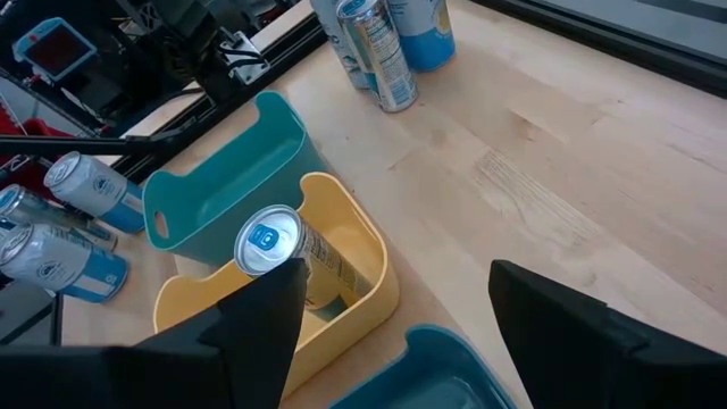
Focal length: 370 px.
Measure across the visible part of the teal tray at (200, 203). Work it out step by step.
Physical size ≈ 21.9 cm
Edges: (153, 245), (305, 131)
Size in the image = sqrt((305 - 153)^2 + (245 - 131)^2) = 190 px
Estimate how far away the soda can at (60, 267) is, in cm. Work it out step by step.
Physical size ≈ 6.7 cm
Edges: (53, 289), (71, 234)
Size in the image = sqrt((71 - 53)^2 + (289 - 234)^2) = 58 px
Depth = focal length * physical size / size in the image = 370 * 6.7 / 58 = 42.7 cm
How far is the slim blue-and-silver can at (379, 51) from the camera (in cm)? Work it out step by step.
Physical size ≈ 4.9 cm
Edges: (357, 60), (399, 44)
Size in the image = sqrt((399 - 357)^2 + (60 - 44)^2) = 45 px
Depth = focal length * physical size / size in the image = 370 * 4.9 / 45 = 40.3 cm
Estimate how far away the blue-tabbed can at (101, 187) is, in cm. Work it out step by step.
Physical size ≈ 6.2 cm
Edges: (89, 212), (110, 170)
Size in the image = sqrt((110 - 89)^2 + (212 - 170)^2) = 47 px
Depth = focal length * physical size / size in the image = 370 * 6.2 / 47 = 48.8 cm
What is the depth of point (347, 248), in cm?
37.6
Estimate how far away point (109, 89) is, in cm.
249.0
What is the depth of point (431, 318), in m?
0.31
